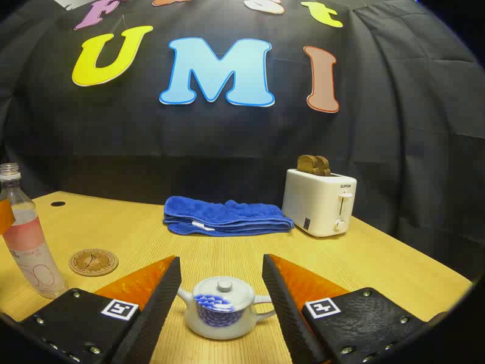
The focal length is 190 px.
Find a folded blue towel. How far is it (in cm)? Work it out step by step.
Position in the image: (225, 217)
Edges: (163, 214), (292, 221)
Size in the image = √((292 − 163)² + (221 − 214)²) = 129 px
Physical size ≈ 33.2 cm
Depth = focal length × physical size / size in the image = 190 × 33.2 / 129 = 48.9 cm
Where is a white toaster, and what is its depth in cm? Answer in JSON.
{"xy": [320, 202], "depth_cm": 40.7}
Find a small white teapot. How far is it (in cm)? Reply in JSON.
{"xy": [223, 308], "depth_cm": 12.4}
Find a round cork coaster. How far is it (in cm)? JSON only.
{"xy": [94, 261], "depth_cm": 24.9}
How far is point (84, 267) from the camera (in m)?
0.223
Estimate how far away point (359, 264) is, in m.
0.266
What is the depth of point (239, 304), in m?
0.127
